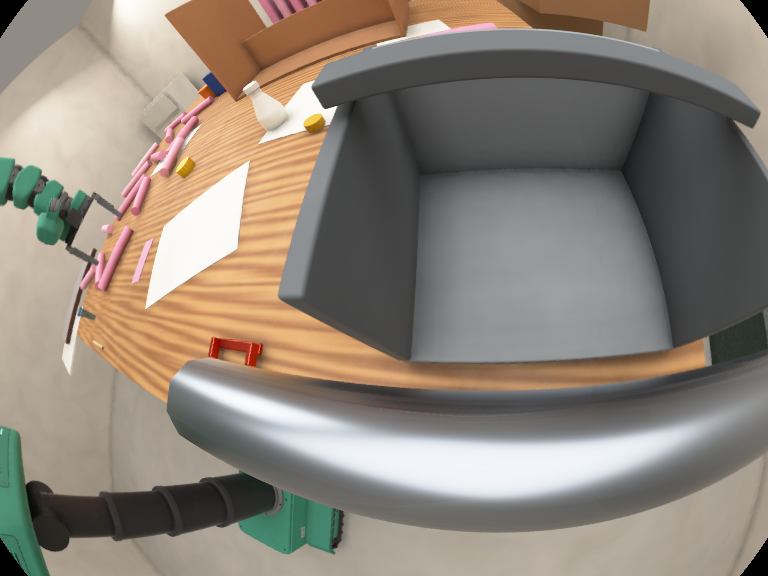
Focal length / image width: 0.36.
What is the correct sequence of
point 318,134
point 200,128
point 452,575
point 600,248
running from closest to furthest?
point 600,248
point 318,134
point 452,575
point 200,128

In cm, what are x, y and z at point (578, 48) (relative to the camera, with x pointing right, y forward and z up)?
(8.2, 6.3, 10.1)

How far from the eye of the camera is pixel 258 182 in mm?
444

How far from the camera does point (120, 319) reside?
498 mm

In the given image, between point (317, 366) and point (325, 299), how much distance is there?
19.3cm

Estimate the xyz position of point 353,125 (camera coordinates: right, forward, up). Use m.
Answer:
(-0.016, 0.127, 0.085)

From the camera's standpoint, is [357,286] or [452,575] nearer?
[357,286]

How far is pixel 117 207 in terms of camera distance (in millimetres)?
1787

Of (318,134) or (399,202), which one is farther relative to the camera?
(318,134)

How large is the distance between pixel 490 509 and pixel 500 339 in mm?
213

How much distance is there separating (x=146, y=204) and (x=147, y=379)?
740 mm

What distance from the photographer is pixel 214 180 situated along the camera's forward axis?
1.730 feet

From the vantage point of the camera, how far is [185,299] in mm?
397

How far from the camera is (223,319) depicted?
344mm

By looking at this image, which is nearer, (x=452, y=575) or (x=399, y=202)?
(x=399, y=202)

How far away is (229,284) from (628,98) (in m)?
0.534

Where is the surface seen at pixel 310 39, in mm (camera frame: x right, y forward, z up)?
(-282, 728, 952)

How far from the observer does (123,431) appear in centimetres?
142.9

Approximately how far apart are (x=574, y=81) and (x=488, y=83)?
8.0cm

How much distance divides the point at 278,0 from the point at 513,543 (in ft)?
7.837

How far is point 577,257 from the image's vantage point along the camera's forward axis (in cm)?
21.2

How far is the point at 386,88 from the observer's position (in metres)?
0.102

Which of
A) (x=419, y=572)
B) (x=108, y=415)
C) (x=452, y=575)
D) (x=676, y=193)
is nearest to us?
(x=676, y=193)
